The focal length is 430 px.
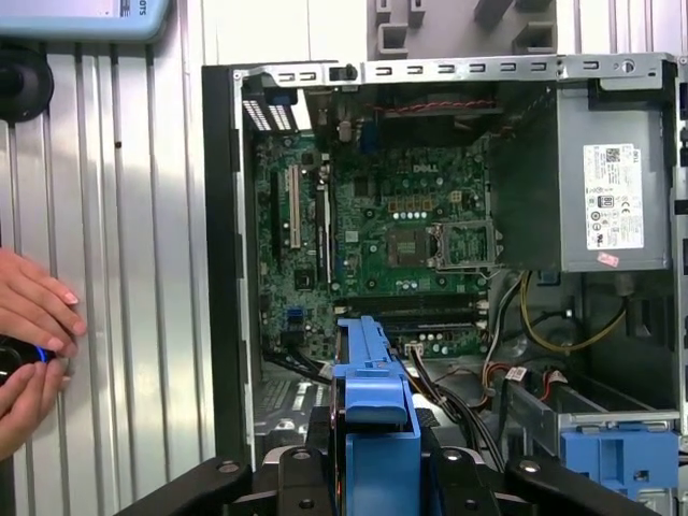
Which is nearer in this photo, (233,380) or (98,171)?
(233,380)

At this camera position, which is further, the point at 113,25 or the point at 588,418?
the point at 113,25

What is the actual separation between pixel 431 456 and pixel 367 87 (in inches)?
10.27

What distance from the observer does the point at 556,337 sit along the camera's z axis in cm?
46.6

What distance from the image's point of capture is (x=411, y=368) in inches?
17.13

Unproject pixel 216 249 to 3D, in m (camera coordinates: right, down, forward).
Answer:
(-0.089, -0.010, 0.301)

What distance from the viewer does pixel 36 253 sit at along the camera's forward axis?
18.78 inches

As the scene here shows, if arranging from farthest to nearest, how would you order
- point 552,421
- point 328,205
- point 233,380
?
point 328,205
point 552,421
point 233,380

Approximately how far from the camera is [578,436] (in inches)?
12.12

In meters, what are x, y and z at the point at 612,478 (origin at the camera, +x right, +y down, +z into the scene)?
(0.199, 0.158, 0.311)

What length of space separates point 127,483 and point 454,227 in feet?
1.530

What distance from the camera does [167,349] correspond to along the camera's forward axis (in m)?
0.480

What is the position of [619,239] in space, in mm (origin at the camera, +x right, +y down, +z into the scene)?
(207, -19, 315)

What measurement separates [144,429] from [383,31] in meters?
0.504

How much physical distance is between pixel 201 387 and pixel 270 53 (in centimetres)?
38.3

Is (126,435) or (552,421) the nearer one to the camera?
(552,421)

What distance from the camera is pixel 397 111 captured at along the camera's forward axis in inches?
12.35

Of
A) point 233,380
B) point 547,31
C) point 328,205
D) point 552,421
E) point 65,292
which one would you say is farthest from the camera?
point 65,292

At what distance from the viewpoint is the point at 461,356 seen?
46.3 centimetres

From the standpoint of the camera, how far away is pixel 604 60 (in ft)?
0.987

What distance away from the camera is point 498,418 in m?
0.413

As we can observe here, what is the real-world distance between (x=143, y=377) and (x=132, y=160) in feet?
0.809

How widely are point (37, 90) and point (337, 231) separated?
0.371m
